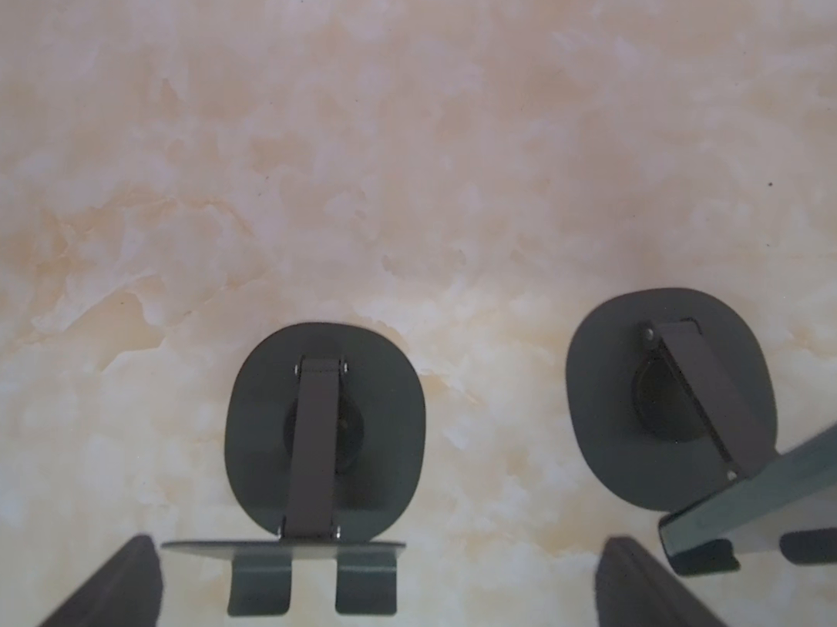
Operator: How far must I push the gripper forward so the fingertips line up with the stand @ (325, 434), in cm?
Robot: 7.9 centimetres
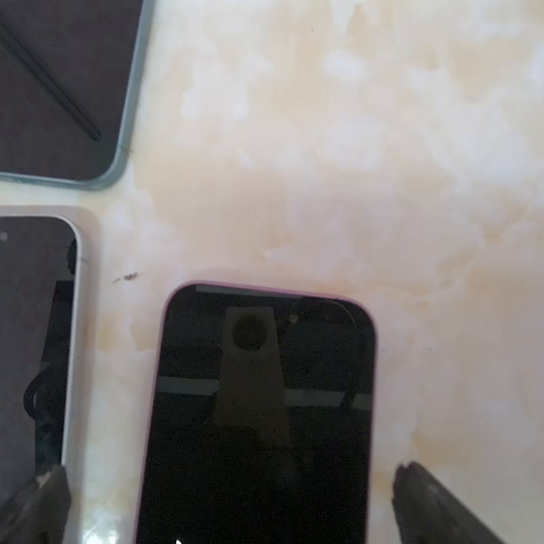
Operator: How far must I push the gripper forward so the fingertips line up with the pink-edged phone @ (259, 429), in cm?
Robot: 2.5 centimetres
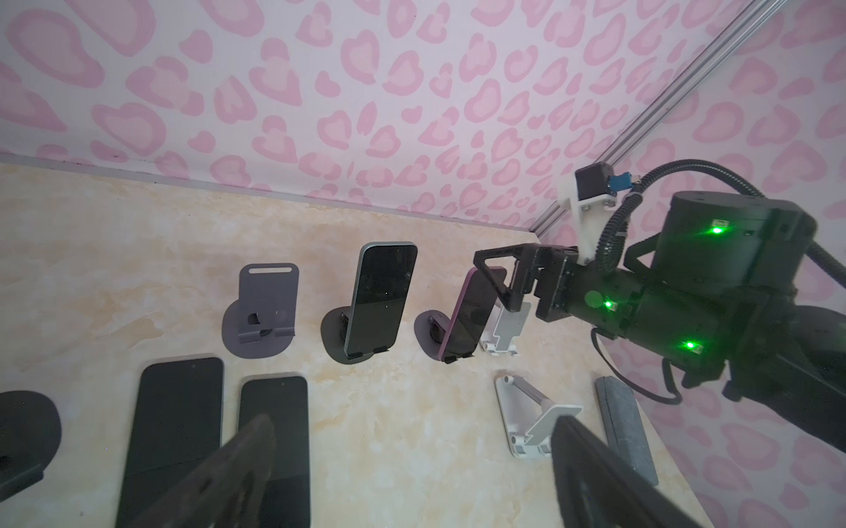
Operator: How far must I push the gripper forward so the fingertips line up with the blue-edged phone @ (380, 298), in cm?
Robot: 23.3 centimetres
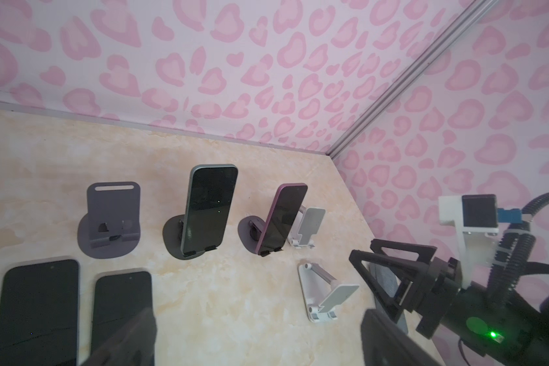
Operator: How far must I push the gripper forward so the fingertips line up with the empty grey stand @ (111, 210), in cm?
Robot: 19.2 centimetres
